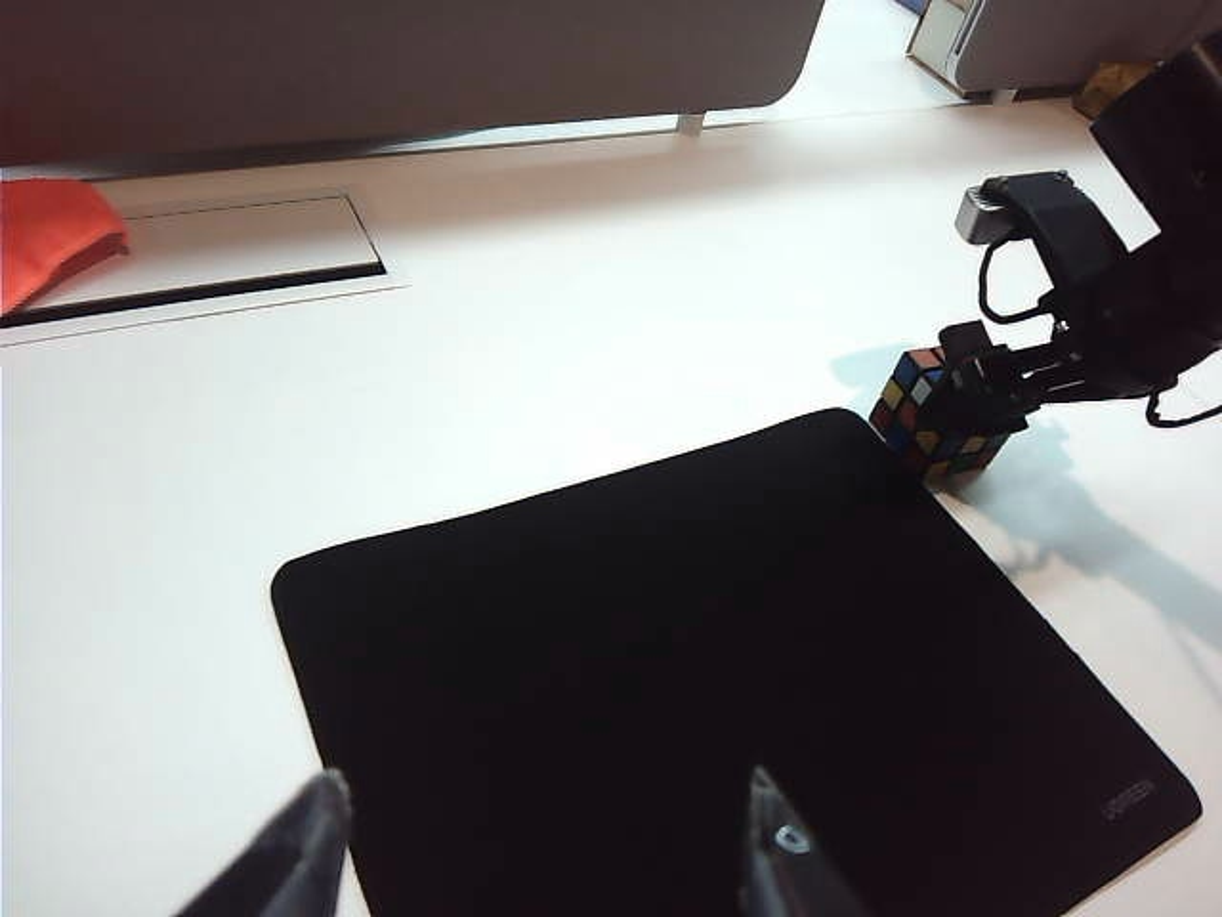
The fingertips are 27.0 cm off the table.
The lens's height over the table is 36.6 cm.
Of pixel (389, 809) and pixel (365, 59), pixel (389, 809) is lower.
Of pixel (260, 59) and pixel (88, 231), pixel (260, 59) is higher.
